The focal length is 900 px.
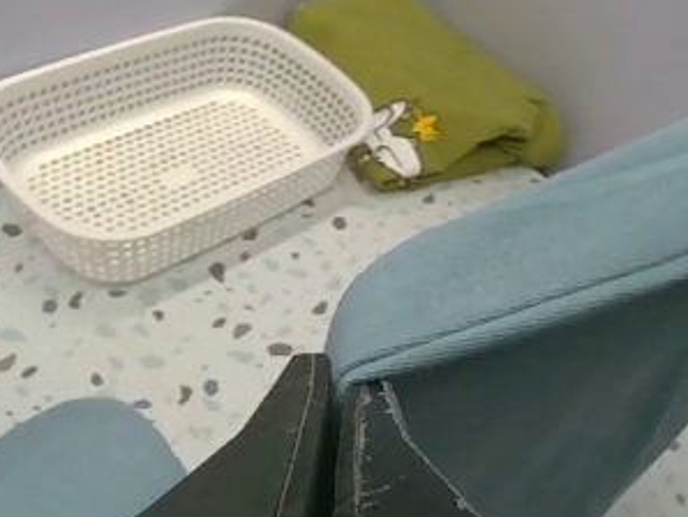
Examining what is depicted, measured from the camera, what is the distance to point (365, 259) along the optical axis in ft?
2.874

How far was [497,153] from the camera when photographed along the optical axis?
0.982m

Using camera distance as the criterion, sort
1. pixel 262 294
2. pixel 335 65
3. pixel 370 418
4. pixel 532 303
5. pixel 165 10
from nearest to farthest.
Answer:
1. pixel 370 418
2. pixel 532 303
3. pixel 262 294
4. pixel 165 10
5. pixel 335 65

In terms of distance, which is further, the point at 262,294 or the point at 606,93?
the point at 606,93

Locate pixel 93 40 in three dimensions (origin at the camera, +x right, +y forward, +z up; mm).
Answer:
(-243, 879, 212)

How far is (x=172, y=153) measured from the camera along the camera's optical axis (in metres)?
0.927

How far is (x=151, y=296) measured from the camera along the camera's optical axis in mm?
799

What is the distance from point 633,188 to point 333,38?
2.822ft

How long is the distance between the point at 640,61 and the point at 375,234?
1.096 feet

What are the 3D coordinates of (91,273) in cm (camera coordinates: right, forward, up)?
(-21.6, 78.2, -1.2)

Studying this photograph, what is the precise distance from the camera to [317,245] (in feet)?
2.879

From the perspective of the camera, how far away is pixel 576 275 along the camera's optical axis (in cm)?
15.5

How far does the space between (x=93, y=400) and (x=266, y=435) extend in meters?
0.646

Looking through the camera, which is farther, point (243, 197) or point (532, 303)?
point (243, 197)

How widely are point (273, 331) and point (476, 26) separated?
1.616 ft

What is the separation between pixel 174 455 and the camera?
69.1cm

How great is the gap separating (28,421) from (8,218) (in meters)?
0.223

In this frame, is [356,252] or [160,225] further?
[356,252]

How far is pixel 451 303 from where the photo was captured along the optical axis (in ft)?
0.479

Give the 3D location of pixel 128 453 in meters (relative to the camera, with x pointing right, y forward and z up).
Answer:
(-0.160, 0.683, -0.145)

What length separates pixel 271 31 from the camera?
3.175 ft

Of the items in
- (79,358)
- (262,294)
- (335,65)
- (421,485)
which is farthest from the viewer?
(335,65)

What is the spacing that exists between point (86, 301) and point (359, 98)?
333 mm
